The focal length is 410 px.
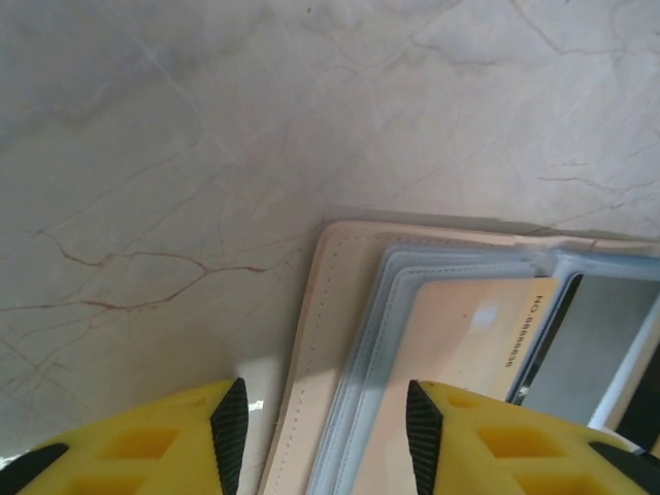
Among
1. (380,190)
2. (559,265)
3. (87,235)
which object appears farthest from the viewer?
(559,265)

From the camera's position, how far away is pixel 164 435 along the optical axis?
6.9 centimetres

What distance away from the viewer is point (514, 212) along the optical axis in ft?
0.371

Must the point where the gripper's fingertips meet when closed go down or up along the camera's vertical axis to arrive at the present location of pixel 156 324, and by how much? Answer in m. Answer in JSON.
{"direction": "up", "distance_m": 0.020}

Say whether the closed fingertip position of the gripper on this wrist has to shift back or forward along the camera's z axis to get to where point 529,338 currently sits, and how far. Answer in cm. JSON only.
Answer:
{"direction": "forward", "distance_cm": 2.9}

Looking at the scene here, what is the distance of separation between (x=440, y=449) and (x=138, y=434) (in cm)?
5.2

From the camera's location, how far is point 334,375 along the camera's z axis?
107mm

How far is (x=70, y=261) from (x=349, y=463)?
86 millimetres

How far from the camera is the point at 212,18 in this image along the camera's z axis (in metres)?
0.063

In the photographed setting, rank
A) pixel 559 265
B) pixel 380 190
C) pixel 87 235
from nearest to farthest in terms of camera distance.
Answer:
pixel 87 235, pixel 380 190, pixel 559 265

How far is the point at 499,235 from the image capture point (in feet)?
0.369

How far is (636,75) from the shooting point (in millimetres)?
113

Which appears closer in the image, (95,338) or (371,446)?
(95,338)

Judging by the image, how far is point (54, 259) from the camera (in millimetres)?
66

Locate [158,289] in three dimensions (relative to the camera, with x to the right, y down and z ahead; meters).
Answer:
(-0.031, 0.008, 0.076)

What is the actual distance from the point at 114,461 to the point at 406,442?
8.2 cm

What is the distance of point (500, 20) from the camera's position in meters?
0.086

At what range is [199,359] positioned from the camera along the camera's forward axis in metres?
0.087

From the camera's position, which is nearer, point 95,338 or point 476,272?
point 95,338

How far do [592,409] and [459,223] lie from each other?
123 millimetres

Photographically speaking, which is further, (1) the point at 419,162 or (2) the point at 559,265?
(2) the point at 559,265

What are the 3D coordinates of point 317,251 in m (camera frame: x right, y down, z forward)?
(-0.002, 0.000, 0.089)

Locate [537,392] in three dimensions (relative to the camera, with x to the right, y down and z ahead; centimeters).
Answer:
(7.4, 5.0, 14.0)

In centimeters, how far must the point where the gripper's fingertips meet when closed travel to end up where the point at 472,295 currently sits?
4.4

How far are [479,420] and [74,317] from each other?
7.3 centimetres

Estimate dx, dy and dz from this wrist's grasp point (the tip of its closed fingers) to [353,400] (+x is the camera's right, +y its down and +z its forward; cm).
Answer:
(0.7, 0.3, 1.0)

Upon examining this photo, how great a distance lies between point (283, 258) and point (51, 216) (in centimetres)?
4.2
